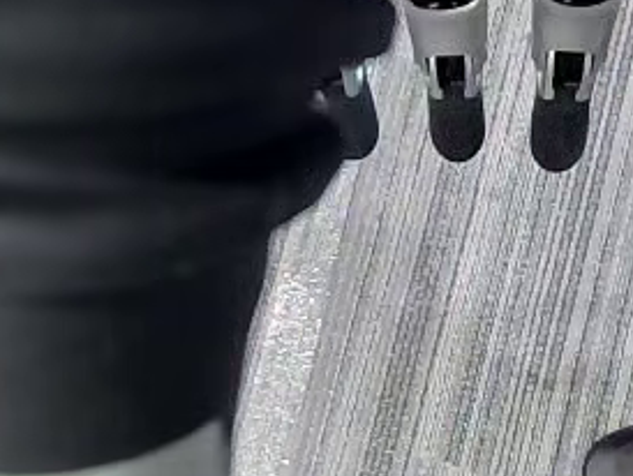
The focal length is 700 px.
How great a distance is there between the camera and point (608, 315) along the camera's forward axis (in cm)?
53.2

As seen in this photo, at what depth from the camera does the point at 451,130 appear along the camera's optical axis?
183 millimetres

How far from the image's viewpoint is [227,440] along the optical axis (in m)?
0.079

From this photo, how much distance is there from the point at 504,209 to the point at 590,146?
8.8cm

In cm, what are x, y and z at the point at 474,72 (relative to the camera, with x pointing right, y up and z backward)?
(3.8, 4.0, -16.5)

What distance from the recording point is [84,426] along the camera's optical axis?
0.218 ft

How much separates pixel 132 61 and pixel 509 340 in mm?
540

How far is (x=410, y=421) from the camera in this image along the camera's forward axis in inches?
22.79

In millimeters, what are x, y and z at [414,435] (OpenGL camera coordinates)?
(83, -167, -576)

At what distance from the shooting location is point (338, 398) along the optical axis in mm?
608

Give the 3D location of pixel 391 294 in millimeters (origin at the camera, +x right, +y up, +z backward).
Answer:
(66, -50, -604)

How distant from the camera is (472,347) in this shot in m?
0.568

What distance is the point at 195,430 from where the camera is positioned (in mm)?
72

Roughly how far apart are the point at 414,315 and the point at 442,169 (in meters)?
0.130

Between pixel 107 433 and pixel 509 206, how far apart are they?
54.1 cm

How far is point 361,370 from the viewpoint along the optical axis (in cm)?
60.4

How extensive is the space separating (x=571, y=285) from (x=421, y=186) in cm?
15.6
